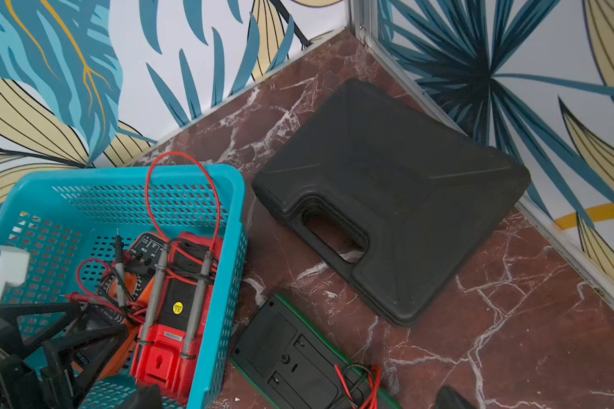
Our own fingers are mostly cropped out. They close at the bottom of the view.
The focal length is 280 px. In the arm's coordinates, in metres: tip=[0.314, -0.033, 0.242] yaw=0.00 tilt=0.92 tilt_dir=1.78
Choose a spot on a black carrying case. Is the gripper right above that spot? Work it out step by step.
Black carrying case: at (388, 196)
Spot straight below the gripper: (345, 387)
Error right in the picture ≈ 0.058 m
Error up in the picture ≈ 0.166 m
Picture right, in the arm's axes = (cos(yaw), sin(yaw)) = (cos(0.00), sin(0.00)) = (1.000, 0.000)
Picture up, in the arm's axes = (-sin(yaw), cos(yaw)) = (0.000, 1.000)
Move = error right · picture right + error up · picture up = 0.058 · (1.000, 0.000) + 0.166 · (0.000, 1.000) = (0.058, 0.166) m
Goal = tip + move = (0.314, -0.033) + (0.058, 0.166) = (0.372, 0.133) m
Distance to move = √(0.058² + 0.166²) = 0.176 m
Lined up (within 0.02 m)? 0.176 ≥ 0.02, so no
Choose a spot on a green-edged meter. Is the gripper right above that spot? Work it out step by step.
Green-edged meter: at (289, 353)
Spot straight below the gripper: (345, 387)
Error right in the picture ≈ -0.057 m
Error up in the picture ≈ 0.029 m
Picture right, in the arm's axes = (cos(yaw), sin(yaw)) = (cos(0.00), sin(0.00)) = (1.000, 0.000)
Picture up, in the arm's axes = (-sin(yaw), cos(yaw)) = (0.000, 1.000)
Move = error right · picture right + error up · picture up = -0.057 · (1.000, 0.000) + 0.029 · (0.000, 1.000) = (-0.057, 0.029) m
Goal = tip + move = (0.314, -0.033) + (-0.057, 0.029) = (0.257, -0.004) m
Distance to move = √((-0.057)² + 0.029²) = 0.064 m
Lined up (within 0.02 m)? 0.064 ≥ 0.02, so no
